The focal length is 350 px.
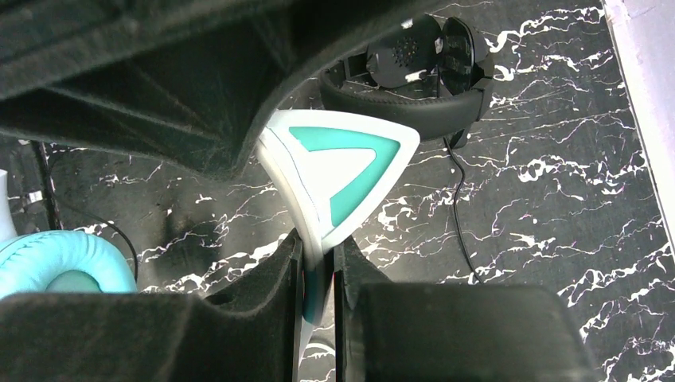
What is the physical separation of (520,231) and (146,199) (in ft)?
1.394

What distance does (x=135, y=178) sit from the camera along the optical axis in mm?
343

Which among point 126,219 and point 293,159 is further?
point 126,219

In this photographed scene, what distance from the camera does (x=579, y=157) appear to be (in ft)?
1.468

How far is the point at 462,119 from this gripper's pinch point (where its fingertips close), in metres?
0.186

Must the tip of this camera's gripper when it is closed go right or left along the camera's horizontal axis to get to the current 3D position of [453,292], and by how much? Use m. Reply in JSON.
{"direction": "right", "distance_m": 0.019}

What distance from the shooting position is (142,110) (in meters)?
0.077

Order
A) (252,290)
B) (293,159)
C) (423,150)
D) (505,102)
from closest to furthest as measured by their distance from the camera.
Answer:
1. (252,290)
2. (293,159)
3. (423,150)
4. (505,102)

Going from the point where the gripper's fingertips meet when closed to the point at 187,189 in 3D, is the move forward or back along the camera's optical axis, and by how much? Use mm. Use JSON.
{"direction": "forward", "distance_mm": 202}

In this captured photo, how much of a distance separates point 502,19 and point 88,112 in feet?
1.627

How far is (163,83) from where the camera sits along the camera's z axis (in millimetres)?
77

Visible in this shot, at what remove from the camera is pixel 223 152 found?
0.349ft

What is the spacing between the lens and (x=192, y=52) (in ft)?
0.225

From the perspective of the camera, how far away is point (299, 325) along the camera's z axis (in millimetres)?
106

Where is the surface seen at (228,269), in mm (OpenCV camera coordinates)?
(-113, 77, 353)

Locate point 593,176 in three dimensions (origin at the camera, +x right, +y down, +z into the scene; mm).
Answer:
(336, -24, 450)

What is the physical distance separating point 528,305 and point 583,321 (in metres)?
0.514

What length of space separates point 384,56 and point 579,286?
0.373 m

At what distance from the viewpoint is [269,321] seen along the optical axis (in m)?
0.064

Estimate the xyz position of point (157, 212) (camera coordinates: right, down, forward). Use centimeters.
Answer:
(-18.1, 1.8, 34.4)

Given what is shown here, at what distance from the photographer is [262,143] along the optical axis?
4.41 inches

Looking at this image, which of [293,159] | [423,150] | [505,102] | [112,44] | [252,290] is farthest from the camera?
[505,102]

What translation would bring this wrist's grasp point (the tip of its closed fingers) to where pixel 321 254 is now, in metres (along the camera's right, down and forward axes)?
(0.002, 0.003, -0.028)

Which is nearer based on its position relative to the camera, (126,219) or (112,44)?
(112,44)

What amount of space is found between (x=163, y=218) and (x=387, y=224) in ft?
0.772

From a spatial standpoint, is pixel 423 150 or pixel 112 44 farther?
pixel 423 150

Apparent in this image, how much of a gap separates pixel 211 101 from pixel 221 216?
0.290m
